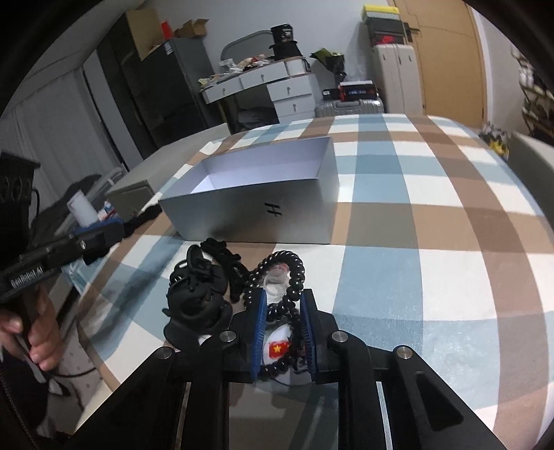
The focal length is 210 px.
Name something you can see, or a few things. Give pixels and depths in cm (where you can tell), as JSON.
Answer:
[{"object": "black spiral hair tie", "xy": [280, 273]}, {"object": "red flag sticker", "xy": [277, 348], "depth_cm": 12.1}]

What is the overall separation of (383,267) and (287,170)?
15.9 centimetres

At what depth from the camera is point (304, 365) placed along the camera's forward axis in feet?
0.37

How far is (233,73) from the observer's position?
1.33m

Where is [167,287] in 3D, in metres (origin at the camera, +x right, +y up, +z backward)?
(-0.123, -0.050, -0.198)

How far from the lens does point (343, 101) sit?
3.697ft

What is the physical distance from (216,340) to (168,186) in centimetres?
45.9

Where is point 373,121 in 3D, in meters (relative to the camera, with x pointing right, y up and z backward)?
(0.210, 0.275, -0.407)

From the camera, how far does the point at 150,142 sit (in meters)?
2.07

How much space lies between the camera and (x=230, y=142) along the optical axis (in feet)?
1.81

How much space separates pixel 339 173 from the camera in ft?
0.87

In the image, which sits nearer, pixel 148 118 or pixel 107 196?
pixel 107 196

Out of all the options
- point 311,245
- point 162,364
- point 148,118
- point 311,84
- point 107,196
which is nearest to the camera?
point 162,364

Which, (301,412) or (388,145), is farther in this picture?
(388,145)

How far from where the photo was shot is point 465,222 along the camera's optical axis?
14.9 centimetres

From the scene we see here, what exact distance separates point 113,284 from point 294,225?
27.2 centimetres

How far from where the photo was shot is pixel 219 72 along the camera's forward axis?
65.70 inches

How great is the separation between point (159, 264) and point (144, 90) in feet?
8.12
